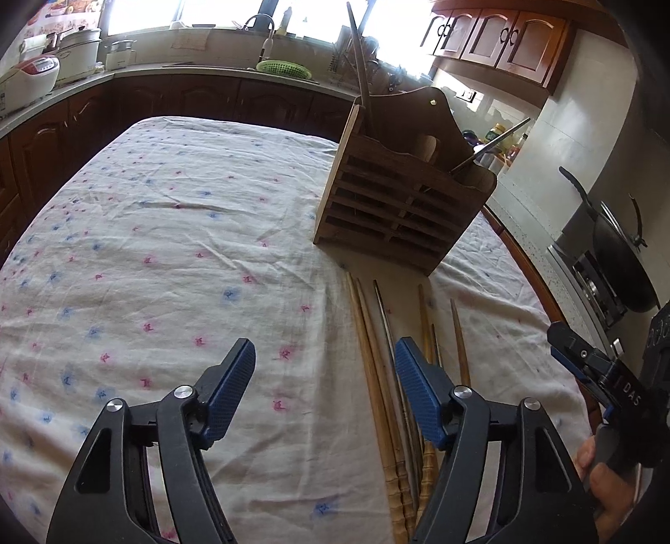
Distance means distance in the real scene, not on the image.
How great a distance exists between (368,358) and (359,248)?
124 millimetres

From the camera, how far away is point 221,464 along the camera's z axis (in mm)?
105

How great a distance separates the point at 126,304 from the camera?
0.145 m

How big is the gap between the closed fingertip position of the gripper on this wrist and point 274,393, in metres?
0.050

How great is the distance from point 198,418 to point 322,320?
0.444 feet

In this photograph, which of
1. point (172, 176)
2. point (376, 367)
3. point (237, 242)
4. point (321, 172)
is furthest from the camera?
point (321, 172)

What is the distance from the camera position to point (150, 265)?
0.567 ft

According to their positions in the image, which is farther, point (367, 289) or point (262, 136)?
point (262, 136)

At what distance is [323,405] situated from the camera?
5.86 inches

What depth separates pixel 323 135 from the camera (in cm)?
113.7

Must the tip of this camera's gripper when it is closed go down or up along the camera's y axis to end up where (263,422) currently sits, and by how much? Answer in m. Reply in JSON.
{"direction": "down", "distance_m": 0.051}

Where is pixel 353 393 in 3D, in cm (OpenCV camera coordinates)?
(2.1, 8.0, 16.1)

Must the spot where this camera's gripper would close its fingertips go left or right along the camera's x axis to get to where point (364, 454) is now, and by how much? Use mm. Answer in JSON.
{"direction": "right", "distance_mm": 27}

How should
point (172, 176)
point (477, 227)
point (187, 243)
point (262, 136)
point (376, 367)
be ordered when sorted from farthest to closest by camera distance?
point (477, 227) > point (262, 136) > point (172, 176) > point (187, 243) > point (376, 367)

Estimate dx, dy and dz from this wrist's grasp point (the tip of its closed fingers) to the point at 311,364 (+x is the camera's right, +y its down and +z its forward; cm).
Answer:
(-0.7, 2.5, 3.6)

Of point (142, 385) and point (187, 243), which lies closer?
point (142, 385)

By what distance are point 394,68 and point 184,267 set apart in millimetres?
1705

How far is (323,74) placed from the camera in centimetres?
125.9

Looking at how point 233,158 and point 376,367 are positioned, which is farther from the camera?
point 233,158

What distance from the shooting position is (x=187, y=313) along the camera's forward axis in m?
0.160

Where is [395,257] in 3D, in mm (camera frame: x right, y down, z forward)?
(77, -19, 266)

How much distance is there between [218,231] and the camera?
222 mm

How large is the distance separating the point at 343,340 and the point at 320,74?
1686 millimetres

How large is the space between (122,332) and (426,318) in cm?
24.9

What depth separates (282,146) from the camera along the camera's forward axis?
1.309 ft

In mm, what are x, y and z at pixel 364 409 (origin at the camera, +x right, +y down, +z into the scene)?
(28, 90, 154)

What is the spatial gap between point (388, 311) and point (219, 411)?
0.582ft
